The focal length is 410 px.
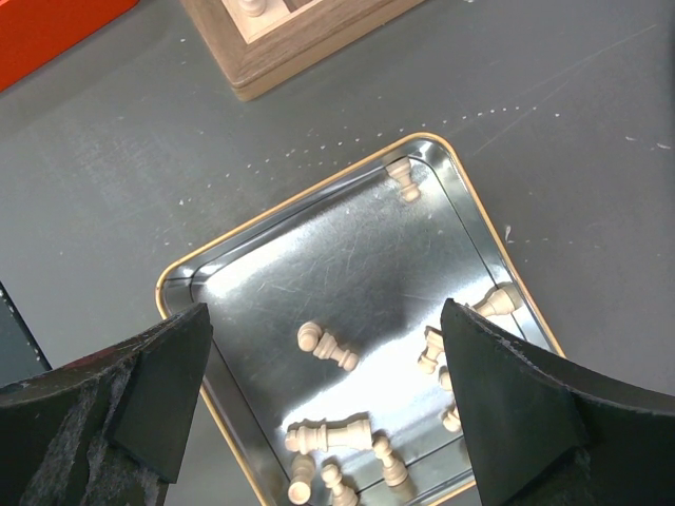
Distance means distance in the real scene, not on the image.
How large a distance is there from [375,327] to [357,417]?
0.201 ft

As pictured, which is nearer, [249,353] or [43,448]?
[43,448]

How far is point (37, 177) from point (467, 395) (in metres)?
0.306

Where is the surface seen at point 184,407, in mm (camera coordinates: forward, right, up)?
(121, -45, -44)

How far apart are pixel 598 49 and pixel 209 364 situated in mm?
332

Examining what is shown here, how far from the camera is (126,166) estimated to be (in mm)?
280

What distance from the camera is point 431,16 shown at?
0.281m

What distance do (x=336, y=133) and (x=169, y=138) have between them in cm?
11.4

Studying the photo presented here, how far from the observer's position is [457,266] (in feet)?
0.898

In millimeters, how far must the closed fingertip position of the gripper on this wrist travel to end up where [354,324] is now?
127

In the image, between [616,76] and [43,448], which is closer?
[43,448]

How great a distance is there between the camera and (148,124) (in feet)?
0.920

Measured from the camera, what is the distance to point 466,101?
0.280m

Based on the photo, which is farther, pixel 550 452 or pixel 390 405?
pixel 390 405

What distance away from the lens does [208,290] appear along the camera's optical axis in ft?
0.895

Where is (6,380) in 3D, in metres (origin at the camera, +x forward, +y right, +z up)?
(0.273, -0.221, -0.083)

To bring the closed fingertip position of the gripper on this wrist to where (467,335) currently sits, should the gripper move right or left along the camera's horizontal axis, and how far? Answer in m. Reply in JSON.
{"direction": "right", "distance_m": 0.042}

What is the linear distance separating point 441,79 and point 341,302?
166 mm

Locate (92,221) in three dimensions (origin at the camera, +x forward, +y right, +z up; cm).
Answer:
(27.9, -16.7, 2.4)

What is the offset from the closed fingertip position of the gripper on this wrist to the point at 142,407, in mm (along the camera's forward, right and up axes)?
(-54, -41, -15)

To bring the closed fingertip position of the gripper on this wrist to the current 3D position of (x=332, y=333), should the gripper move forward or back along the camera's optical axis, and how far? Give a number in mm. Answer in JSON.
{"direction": "forward", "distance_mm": 124}

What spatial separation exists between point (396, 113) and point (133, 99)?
180 millimetres

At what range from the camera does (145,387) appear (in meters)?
0.095

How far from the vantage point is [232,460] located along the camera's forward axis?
0.903 feet

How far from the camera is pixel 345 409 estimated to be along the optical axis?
27.2 cm
